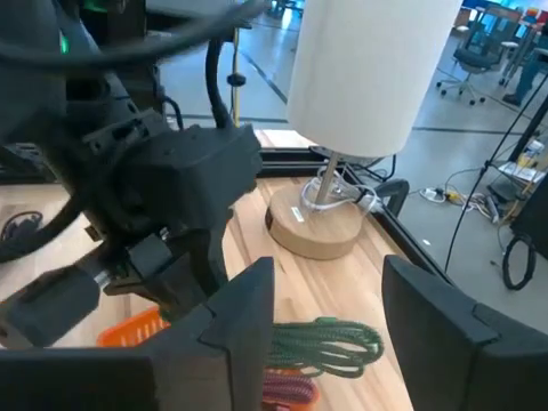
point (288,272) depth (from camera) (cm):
48
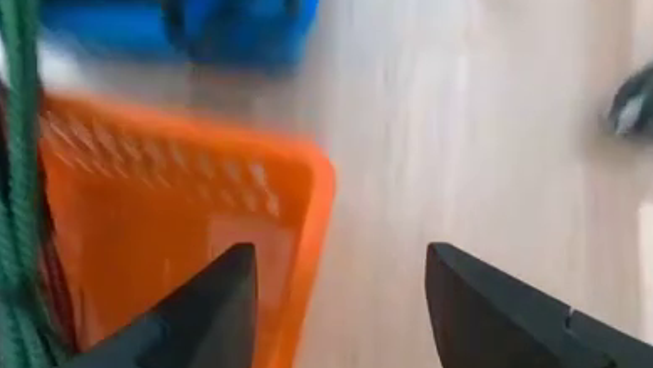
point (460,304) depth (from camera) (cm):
9
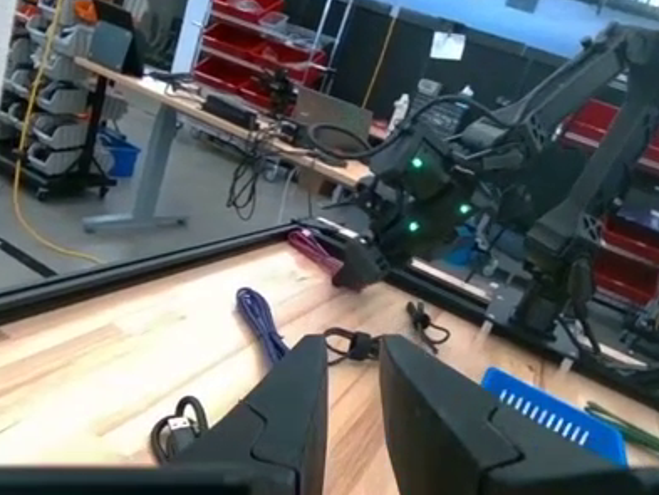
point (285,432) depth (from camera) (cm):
7
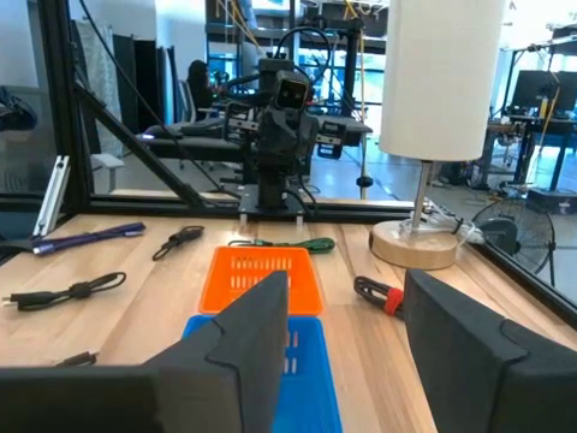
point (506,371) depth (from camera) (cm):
6
